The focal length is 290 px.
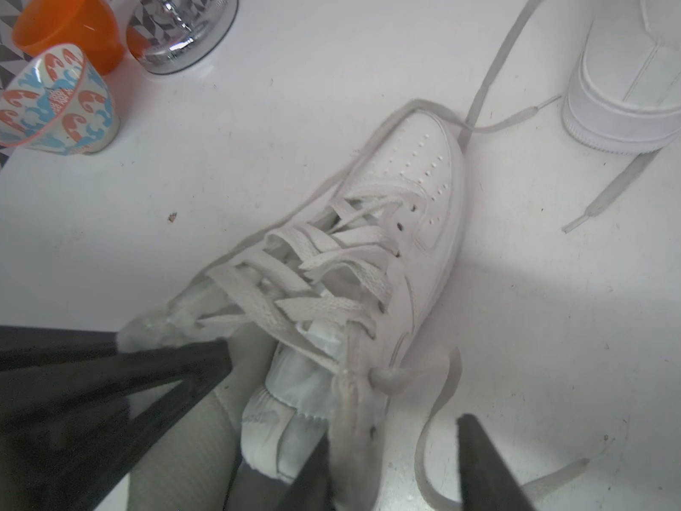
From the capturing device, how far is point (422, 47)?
25.9 cm

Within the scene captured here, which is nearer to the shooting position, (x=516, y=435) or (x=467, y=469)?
(x=467, y=469)

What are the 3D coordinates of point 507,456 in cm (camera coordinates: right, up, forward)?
(9.3, -10.5, 14.4)

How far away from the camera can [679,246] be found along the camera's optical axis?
0.467 feet

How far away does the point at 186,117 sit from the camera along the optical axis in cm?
34.6

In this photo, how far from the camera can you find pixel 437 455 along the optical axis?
0.516 feet

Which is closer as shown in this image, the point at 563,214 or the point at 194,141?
the point at 563,214

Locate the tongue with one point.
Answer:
(284,416)

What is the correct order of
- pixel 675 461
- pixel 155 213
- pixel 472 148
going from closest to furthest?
pixel 675 461 → pixel 472 148 → pixel 155 213

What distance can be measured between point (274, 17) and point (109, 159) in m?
0.241

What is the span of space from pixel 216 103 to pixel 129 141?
0.374 ft

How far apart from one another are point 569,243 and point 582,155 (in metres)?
0.063

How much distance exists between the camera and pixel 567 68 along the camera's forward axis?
0.661 ft

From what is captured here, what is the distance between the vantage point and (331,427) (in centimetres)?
8.4

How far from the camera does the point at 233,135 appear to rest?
31.0 centimetres

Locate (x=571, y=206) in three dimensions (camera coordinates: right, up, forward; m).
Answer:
(0.154, 0.031, 0.171)

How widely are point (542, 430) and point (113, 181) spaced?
44.2 centimetres

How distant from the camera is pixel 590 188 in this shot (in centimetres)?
17.0
